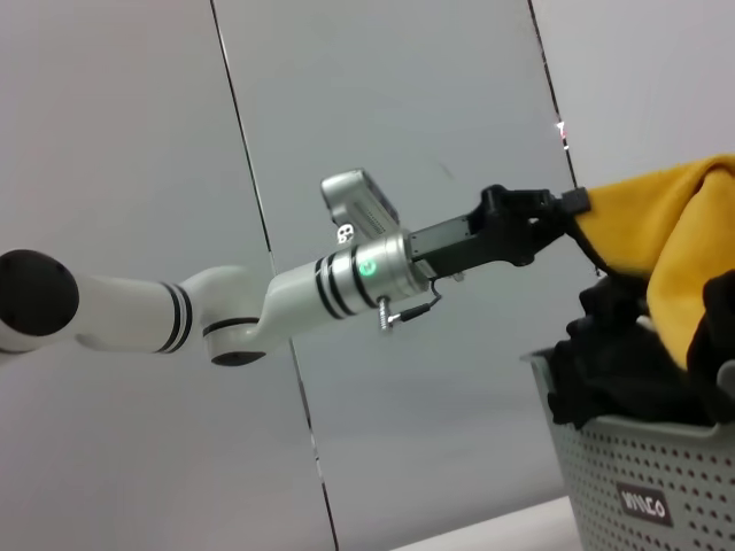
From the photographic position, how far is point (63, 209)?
752 millimetres

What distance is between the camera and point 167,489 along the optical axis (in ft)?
2.494

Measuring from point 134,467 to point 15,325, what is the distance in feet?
1.240

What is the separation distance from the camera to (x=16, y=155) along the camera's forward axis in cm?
74.5

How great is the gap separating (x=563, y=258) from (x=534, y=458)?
0.249 m

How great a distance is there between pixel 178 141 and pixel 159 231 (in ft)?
0.338

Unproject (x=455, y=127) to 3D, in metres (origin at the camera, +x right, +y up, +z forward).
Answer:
(0.098, 0.183, 0.852)

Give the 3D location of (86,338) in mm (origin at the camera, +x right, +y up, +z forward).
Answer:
(-197, -42, 478)

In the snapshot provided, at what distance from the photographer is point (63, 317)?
444 mm

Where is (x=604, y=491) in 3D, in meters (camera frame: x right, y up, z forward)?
(0.161, -0.150, 0.491)

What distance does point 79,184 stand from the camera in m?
0.757

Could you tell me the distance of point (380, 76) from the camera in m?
0.836

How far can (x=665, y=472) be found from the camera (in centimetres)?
40.8

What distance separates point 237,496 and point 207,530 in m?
0.047

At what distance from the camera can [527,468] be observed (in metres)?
0.851

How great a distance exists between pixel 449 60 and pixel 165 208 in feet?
1.256

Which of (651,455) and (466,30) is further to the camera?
(466,30)

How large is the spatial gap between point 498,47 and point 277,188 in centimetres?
33.0

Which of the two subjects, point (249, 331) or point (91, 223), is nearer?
point (249, 331)

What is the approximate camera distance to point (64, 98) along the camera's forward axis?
75.9cm

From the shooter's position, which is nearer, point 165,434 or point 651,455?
point 651,455

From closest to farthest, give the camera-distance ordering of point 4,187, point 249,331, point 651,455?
point 651,455 → point 249,331 → point 4,187

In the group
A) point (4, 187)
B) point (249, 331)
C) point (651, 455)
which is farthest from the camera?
point (4, 187)
